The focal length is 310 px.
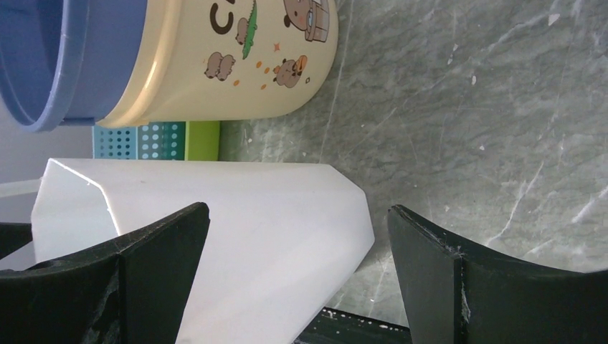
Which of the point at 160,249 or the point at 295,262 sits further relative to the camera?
the point at 295,262

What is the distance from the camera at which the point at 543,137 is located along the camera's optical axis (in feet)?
0.918

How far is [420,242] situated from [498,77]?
0.867ft

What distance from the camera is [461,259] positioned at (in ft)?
0.260

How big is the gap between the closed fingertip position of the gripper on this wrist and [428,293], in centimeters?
7.0

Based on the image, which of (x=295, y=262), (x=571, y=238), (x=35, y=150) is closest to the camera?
(x=295, y=262)

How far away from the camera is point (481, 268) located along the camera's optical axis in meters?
0.070

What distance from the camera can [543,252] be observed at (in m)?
0.289

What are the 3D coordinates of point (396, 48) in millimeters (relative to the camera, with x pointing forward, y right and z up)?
(350, 98, 138)

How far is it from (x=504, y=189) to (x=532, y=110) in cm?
7.7

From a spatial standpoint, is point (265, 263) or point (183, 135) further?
point (183, 135)

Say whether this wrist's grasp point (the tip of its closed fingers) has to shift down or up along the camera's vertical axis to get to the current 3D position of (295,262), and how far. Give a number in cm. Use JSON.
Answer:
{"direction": "down", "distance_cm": 5.7}

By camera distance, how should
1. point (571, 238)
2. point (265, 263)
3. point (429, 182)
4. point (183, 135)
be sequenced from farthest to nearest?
point (183, 135), point (429, 182), point (571, 238), point (265, 263)

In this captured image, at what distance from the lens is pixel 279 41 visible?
0.293 m

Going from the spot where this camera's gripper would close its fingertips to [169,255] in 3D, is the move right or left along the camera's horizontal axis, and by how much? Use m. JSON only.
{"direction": "left", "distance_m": 0.043}

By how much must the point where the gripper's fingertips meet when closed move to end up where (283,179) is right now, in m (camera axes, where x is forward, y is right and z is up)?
(0.149, -0.019, 0.010)

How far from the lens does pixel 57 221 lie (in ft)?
0.856

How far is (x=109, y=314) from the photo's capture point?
7.6 centimetres

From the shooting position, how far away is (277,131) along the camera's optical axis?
0.469 metres

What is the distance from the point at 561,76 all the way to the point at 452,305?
0.285 m

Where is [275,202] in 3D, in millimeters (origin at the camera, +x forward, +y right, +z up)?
(262, -28, -27)

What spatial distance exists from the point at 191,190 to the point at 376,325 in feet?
1.044

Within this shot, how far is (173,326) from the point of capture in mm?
112

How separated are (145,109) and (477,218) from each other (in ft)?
1.074

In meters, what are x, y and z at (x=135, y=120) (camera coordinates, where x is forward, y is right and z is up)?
(0.257, -0.145, 0.041)

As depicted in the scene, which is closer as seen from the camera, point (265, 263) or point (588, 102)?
point (265, 263)

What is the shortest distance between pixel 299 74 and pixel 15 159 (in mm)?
714
